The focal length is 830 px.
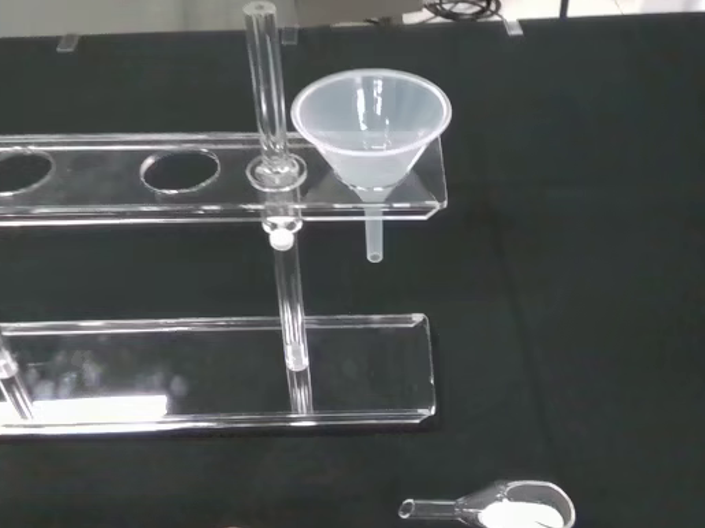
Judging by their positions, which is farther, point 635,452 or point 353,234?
point 353,234

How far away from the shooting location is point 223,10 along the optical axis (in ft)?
5.942

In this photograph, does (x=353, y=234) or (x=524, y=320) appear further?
(x=353, y=234)

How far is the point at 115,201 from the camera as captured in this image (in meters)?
0.475

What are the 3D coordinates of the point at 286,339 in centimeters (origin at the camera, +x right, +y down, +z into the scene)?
(-4.6, 5.3, 58.8)

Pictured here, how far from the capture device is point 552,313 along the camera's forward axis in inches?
25.85

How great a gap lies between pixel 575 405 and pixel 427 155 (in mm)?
219

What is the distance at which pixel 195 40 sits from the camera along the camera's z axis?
39.12 inches

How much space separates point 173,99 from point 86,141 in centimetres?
39.3

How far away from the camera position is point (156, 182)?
505 mm

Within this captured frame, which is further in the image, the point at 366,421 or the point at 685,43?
the point at 685,43

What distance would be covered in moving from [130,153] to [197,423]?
0.641 ft

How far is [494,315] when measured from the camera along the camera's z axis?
0.657 metres

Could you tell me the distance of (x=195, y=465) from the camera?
562 millimetres

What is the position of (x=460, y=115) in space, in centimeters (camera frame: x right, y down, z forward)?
(11.3, -15.6, 86.8)

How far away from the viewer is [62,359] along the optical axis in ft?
2.072

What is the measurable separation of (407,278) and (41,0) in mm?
1303

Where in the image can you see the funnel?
(373, 134)
